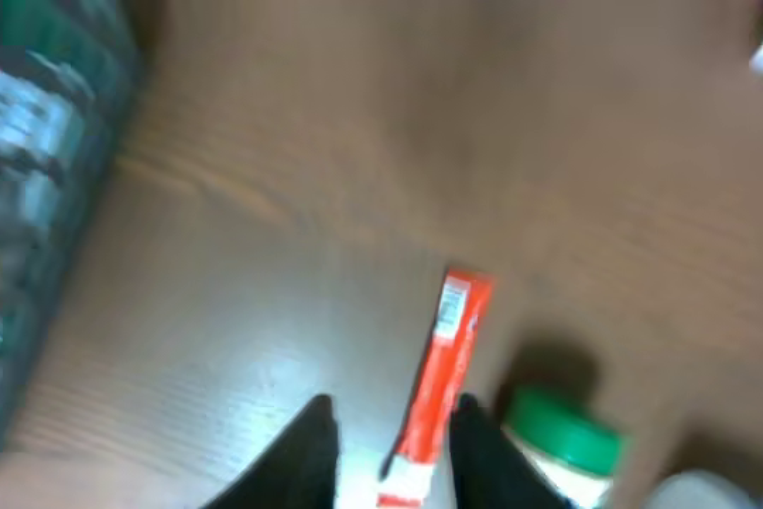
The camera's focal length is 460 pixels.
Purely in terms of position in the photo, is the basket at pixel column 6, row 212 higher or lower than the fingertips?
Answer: higher
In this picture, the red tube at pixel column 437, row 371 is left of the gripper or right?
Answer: right
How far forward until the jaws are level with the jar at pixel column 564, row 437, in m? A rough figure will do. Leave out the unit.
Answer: 0.11
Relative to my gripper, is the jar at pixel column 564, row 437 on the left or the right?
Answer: right
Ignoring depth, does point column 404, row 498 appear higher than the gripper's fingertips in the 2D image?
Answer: no
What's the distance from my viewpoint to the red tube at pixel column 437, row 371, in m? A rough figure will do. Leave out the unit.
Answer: 0.30
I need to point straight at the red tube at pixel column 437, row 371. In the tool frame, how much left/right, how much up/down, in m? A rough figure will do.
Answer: 0.03 to the right and 0.13 down
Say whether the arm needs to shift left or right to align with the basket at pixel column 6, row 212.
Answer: left
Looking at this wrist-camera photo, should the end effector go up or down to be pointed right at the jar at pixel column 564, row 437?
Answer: down
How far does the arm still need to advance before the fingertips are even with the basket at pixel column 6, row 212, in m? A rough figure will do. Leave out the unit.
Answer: 0.15
